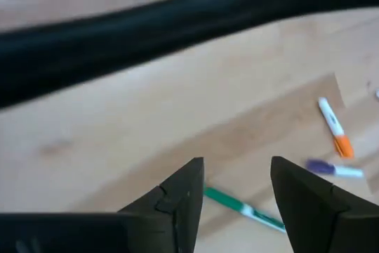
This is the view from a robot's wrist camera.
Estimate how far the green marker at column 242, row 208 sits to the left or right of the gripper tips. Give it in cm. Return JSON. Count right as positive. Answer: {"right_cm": 1.4}
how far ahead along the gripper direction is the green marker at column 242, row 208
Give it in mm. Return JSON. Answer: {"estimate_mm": 102}
